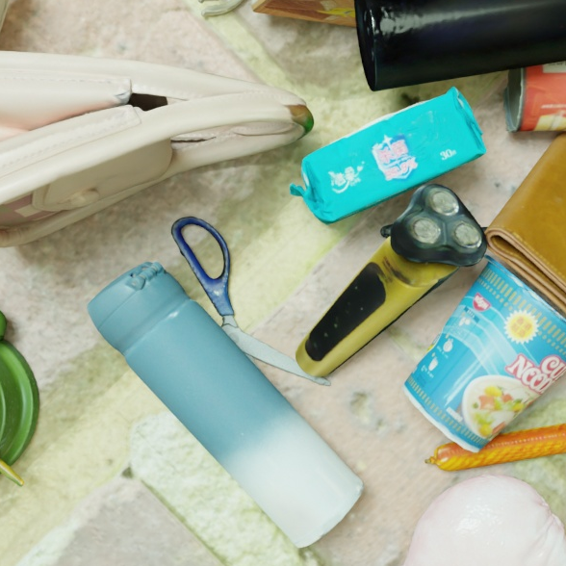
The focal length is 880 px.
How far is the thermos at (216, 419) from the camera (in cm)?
60.1
